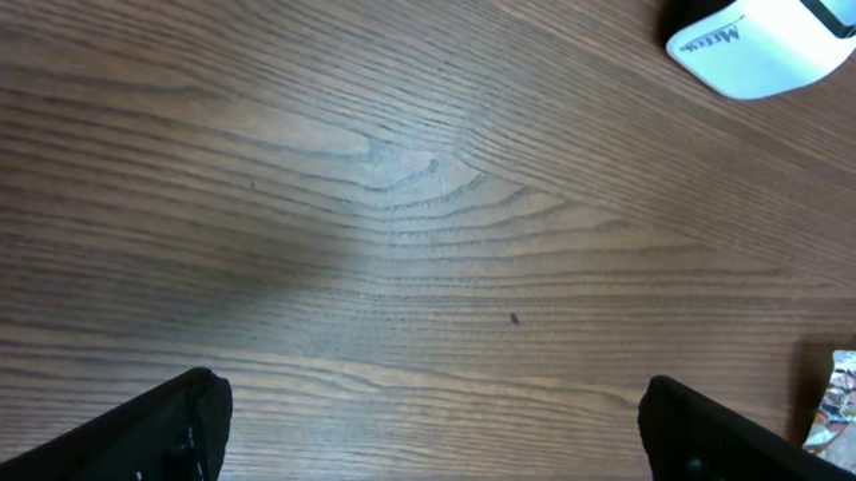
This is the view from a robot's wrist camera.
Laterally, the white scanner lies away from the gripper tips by 7.5 inches to the right.
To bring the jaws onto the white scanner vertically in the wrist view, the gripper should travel 2.5 inches up.
